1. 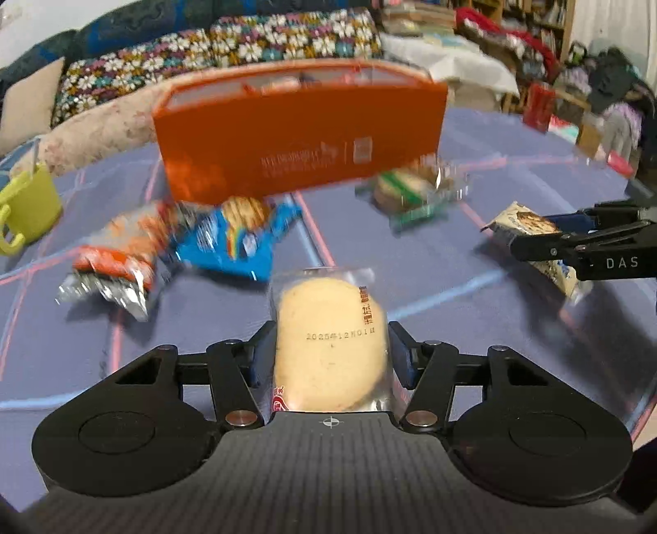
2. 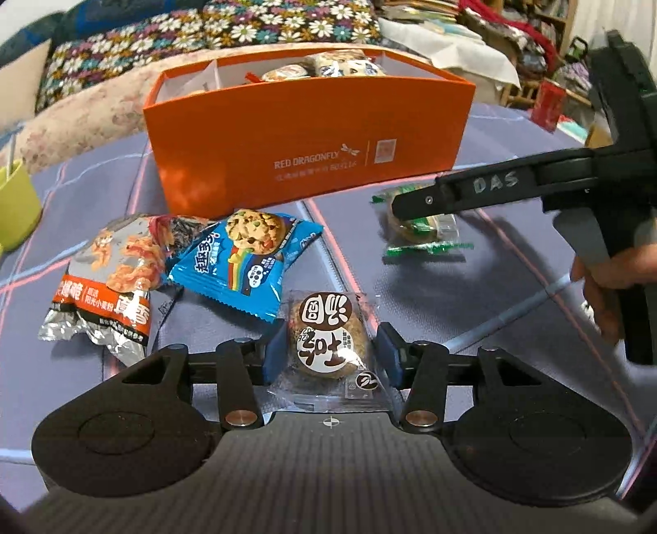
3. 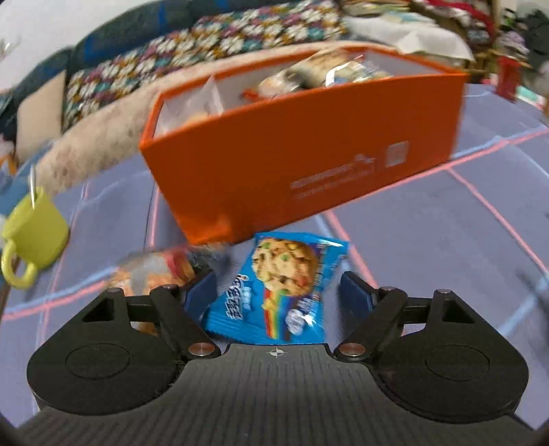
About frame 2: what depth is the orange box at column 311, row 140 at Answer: 21.8 cm
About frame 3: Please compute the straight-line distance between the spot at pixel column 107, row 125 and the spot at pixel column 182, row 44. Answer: 64.1 cm
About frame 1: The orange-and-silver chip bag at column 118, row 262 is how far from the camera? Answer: 15.7 cm
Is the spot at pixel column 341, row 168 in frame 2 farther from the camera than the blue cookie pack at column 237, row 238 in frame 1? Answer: yes
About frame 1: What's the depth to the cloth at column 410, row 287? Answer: 20.4 cm
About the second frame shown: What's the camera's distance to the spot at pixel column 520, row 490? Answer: 3.4 cm
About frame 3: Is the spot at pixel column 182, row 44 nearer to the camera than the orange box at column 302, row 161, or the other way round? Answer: the orange box at column 302, row 161
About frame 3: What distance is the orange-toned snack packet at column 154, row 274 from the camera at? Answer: 13.3 cm
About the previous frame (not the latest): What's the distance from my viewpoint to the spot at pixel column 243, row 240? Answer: 18.0 cm
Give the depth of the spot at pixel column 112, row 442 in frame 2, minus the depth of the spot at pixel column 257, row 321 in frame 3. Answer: -8.8 cm
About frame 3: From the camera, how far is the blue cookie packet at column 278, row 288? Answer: 13.7 cm
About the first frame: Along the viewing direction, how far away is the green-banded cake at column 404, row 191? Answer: 25.7 cm
